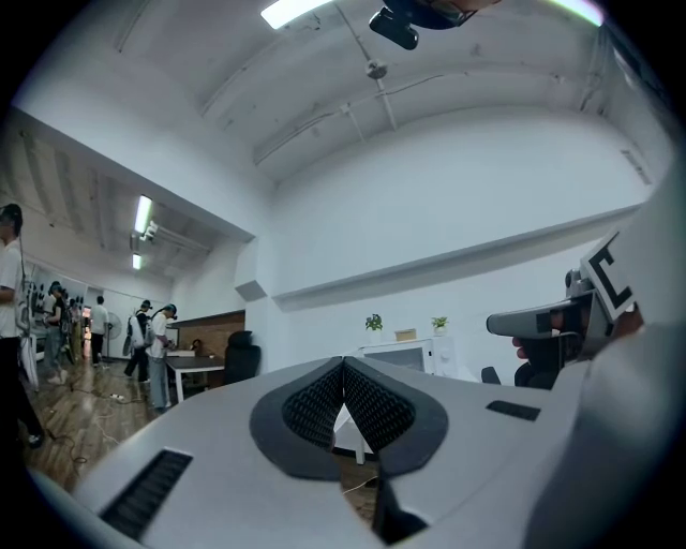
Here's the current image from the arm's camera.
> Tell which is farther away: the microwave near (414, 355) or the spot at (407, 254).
the spot at (407, 254)
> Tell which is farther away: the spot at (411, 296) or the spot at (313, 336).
the spot at (313, 336)
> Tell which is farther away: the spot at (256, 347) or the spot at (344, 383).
the spot at (256, 347)
